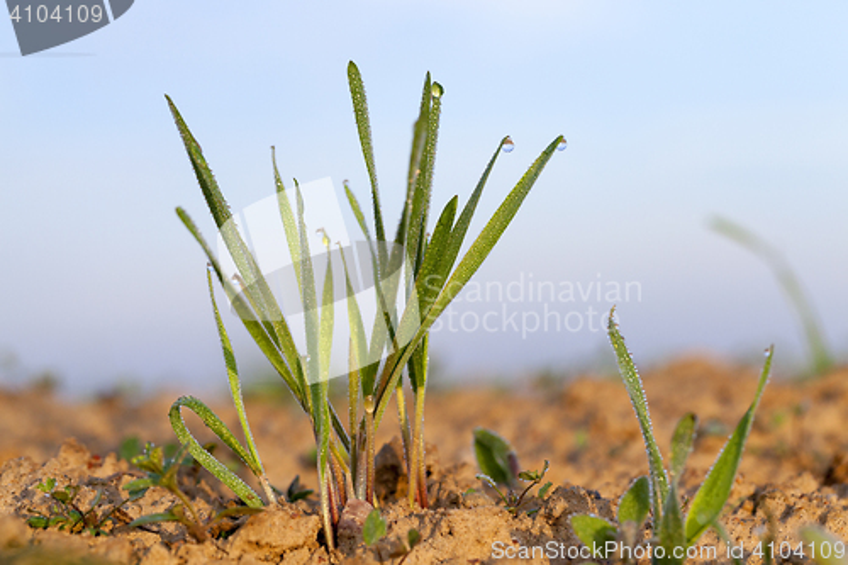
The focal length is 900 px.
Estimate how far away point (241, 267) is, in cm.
21.5
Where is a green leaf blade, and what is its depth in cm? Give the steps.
Position in the image: (640, 413)
Endpoints: (613, 307), (658, 518)
Apparent size = √((658 - 613)² + (518 - 307)²) = 216 px
Actual size ≈ 4.9 cm
Depth = focal length · actual size / apparent size = 900 · 4.9 / 216 = 20.4 cm
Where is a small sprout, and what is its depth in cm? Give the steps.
Position in the image: (660, 482)
Endpoints: (657, 540), (769, 350)
Apparent size = √((769 - 657)² + (540 - 350)²) = 221 px
Actual size ≈ 4.8 cm
Depth = focal length · actual size / apparent size = 900 · 4.8 / 221 = 19.5 cm
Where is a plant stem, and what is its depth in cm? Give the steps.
Position in the image: (368, 450)
Endpoints: (368, 396), (368, 503)
Apparent size = 503 - 396 = 107 px
Actual size ≈ 2.6 cm
Depth = focal length · actual size / apparent size = 900 · 2.6 / 107 = 21.9 cm
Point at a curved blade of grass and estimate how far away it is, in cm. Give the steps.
Position in the image: (460, 279)
Endpoints: (375, 421), (562, 136)
Apparent size = √((562 - 375)² + (421 - 136)²) = 341 px
Actual size ≈ 8.2 cm
Depth = focal length · actual size / apparent size = 900 · 8.2 / 341 = 21.6 cm
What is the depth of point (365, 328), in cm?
23.0
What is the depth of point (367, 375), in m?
0.223
